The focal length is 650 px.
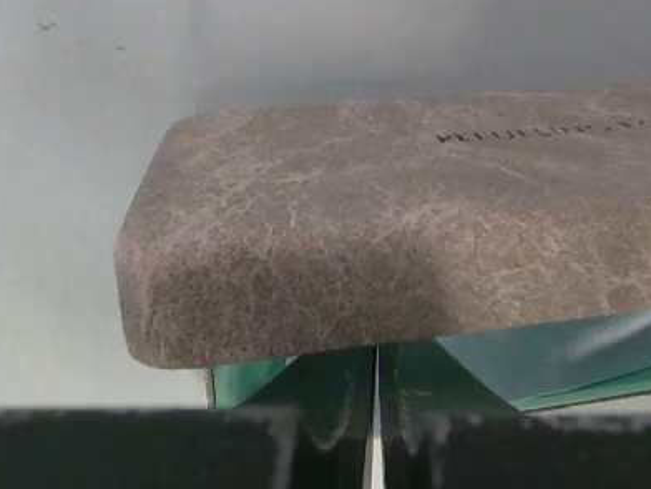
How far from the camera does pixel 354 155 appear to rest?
10.2cm

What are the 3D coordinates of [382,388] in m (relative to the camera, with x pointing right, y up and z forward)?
(0.008, -0.020, 0.090)

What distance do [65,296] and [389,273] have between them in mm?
109

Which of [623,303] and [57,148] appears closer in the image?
[623,303]

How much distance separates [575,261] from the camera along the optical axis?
0.082 metres

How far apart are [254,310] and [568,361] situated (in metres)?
0.121

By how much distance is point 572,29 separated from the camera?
155 mm

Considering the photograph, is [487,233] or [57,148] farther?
[57,148]

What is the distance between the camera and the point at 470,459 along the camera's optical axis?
33mm

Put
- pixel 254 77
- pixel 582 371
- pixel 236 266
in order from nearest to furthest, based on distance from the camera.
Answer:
pixel 236 266
pixel 254 77
pixel 582 371

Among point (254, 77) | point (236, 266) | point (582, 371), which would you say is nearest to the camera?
point (236, 266)

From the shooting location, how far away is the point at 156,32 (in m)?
0.149

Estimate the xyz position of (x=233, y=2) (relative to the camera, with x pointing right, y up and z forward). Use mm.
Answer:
(-21, 56, 148)

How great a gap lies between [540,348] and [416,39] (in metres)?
0.087

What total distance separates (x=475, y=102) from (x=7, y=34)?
0.104 m

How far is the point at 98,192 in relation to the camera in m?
0.157

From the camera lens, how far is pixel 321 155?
0.103 meters

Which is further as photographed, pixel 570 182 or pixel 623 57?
pixel 623 57

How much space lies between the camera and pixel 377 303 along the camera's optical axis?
0.082 metres

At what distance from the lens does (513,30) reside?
0.506 ft

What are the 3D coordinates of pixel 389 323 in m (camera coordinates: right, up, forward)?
(0.008, -0.010, 0.083)

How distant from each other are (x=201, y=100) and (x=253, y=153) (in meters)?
0.054
